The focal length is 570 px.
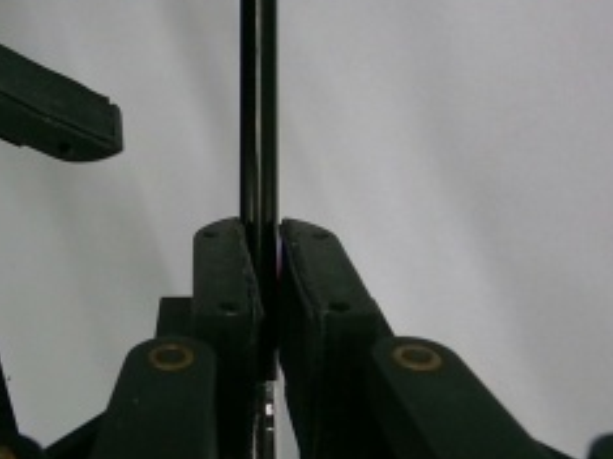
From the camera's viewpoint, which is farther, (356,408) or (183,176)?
(183,176)

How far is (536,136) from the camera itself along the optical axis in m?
0.20

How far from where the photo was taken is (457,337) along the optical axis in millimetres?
193

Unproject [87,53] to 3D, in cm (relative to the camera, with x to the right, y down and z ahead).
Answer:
(-9.0, -7.3, 22.2)

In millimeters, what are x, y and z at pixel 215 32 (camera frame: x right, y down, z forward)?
(-36, -77, 220)

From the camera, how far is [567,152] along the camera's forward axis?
204 millimetres

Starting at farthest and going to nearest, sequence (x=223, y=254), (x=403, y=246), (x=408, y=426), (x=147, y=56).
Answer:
(x=147, y=56) → (x=403, y=246) → (x=223, y=254) → (x=408, y=426)

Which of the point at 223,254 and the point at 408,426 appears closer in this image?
the point at 408,426

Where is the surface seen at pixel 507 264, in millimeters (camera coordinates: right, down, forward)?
(64, 12, 197)

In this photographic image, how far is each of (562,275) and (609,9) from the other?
9.4 centimetres

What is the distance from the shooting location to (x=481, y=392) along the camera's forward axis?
67 mm

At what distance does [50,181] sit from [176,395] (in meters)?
0.18

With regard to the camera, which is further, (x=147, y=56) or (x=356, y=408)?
(x=147, y=56)

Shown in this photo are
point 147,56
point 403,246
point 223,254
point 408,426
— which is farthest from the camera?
point 147,56

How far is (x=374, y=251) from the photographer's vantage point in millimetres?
200

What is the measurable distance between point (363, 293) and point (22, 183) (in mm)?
179

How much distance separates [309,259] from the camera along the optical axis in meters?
0.09

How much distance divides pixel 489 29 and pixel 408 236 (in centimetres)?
8.0

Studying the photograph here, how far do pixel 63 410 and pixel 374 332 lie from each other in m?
0.16

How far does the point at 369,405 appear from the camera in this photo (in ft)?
0.24

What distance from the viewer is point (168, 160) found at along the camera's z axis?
21.1 cm

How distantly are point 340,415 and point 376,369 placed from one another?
0.01 metres

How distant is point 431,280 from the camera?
19.7 centimetres
